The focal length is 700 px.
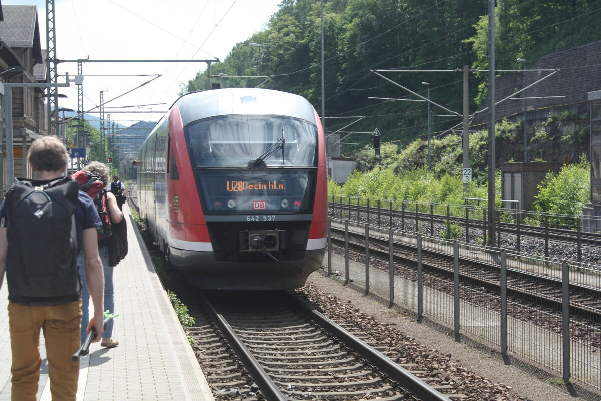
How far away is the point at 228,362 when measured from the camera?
788cm

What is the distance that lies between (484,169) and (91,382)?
39470 millimetres

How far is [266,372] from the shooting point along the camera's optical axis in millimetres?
7051

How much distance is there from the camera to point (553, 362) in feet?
24.9

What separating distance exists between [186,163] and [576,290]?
6.01m

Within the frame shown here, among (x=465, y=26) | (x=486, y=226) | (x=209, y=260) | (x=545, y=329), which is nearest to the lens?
(x=545, y=329)

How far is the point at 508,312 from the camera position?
843 cm

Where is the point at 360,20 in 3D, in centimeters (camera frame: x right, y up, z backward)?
(668, 2009, -7862)

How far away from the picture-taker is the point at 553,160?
39188 mm

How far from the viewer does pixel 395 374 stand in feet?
22.8

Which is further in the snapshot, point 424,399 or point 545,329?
point 545,329

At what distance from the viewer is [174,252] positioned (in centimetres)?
1115

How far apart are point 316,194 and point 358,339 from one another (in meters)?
3.12

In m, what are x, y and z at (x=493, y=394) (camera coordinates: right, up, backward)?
(1.78, -1.79, -6.51)

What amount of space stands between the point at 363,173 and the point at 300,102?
151ft

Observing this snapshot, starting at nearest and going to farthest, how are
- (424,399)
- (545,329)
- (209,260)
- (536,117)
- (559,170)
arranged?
(424,399)
(545,329)
(209,260)
(559,170)
(536,117)

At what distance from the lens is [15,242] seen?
12.8 ft

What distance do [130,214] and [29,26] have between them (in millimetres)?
17987

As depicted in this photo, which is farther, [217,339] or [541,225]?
[541,225]

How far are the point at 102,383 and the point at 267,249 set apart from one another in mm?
4793

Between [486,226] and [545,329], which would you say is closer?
[545,329]

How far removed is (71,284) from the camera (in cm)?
397

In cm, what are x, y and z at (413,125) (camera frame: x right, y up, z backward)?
(1117, 742, -6938)
